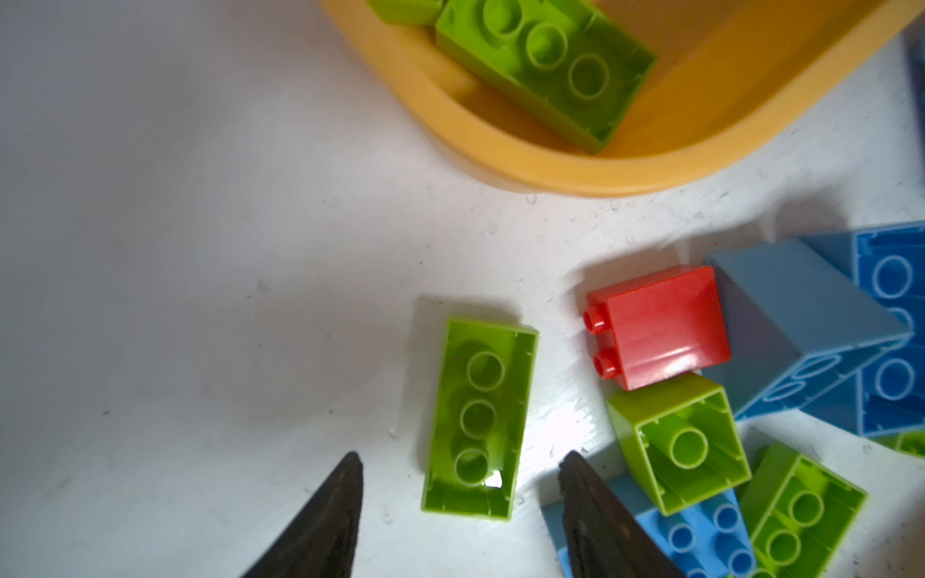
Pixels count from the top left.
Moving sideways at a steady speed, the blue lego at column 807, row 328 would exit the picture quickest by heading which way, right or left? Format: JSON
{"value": "right"}

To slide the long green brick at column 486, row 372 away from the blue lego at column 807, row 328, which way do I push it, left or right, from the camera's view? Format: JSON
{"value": "left"}

